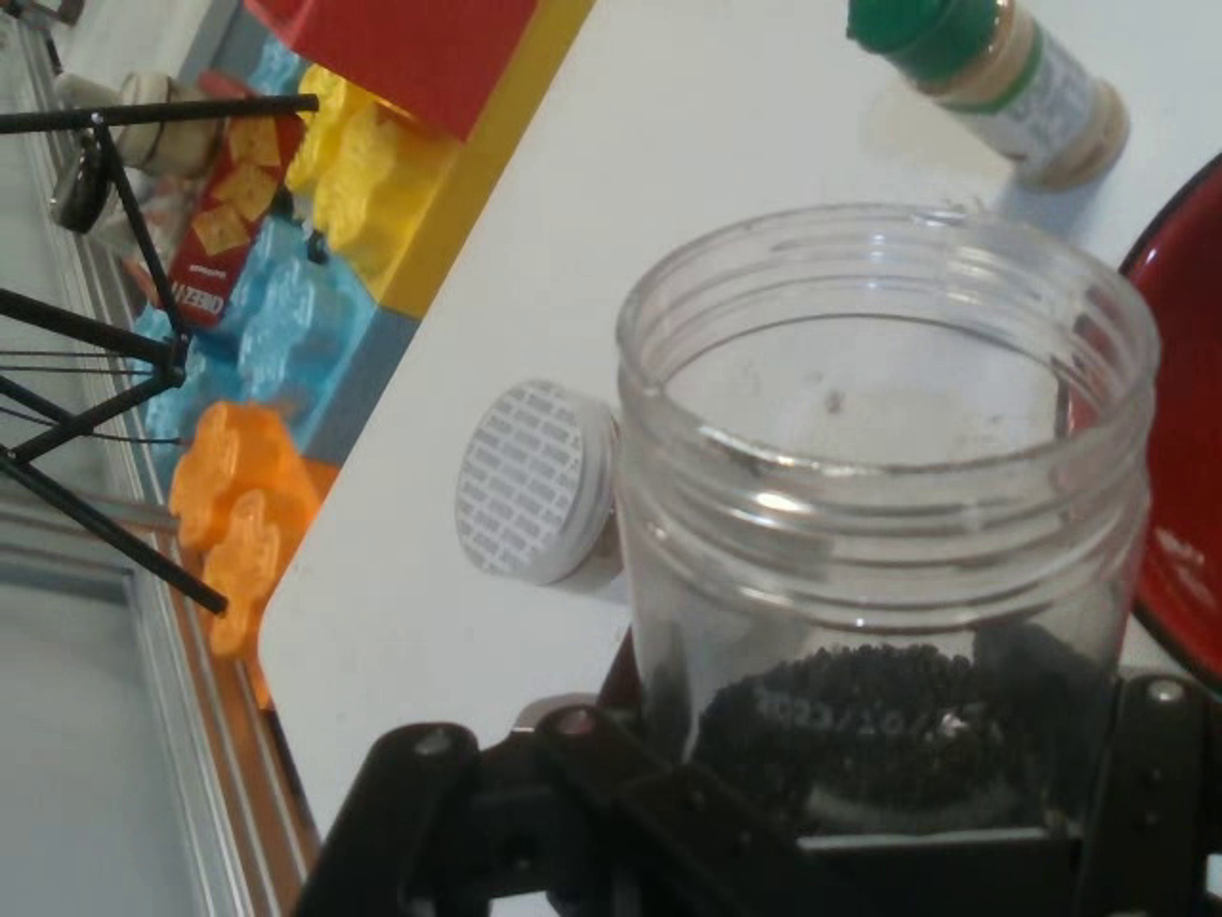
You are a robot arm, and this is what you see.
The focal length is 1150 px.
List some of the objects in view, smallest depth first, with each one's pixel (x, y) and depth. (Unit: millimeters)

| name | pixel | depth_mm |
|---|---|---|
| red bowl | [1177, 264] | 288 |
| spice bottle | [1001, 75] | 333 |
| white jar lid | [535, 484] | 353 |
| red toy block | [440, 62] | 851 |
| yellow toy block | [400, 199] | 915 |
| blue toy block | [298, 337] | 942 |
| spice bottle | [184, 149] | 1018 |
| black wire rack | [165, 360] | 1028 |
| red snack box | [254, 155] | 1038 |
| blue toy block | [279, 69] | 1127 |

